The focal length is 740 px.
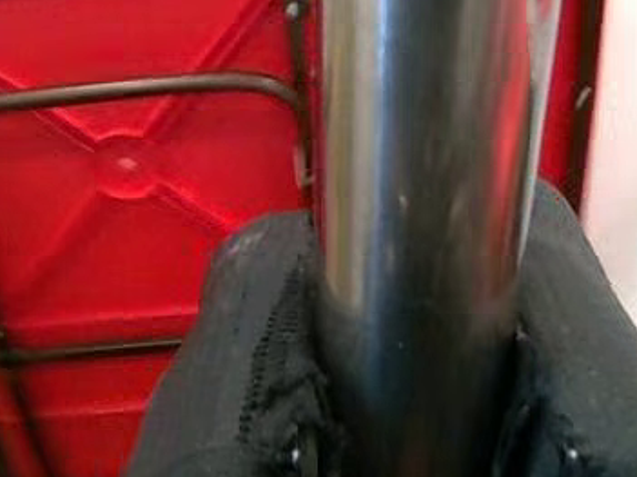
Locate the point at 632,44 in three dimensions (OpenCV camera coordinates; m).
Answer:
(0.314, -0.194, 0.733)

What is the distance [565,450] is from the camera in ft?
0.197

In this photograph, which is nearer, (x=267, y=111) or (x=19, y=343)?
(x=267, y=111)

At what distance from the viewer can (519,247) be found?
6.5 cm

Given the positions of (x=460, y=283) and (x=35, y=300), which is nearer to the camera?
(x=460, y=283)

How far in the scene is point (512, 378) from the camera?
6.9 cm

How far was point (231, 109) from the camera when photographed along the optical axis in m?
0.671

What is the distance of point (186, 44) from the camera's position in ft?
2.087

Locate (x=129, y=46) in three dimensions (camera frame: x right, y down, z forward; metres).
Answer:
(-0.166, -0.168, 0.633)

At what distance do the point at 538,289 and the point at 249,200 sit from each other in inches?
25.90

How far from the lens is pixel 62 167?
69.3cm

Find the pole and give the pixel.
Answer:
(445, 98)

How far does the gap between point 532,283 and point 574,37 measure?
2.149 feet

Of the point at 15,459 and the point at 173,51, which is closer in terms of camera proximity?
the point at 173,51

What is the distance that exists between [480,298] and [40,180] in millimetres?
698

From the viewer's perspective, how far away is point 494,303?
0.210 feet

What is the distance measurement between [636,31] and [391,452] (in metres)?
0.761

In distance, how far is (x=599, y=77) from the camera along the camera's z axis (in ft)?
2.304
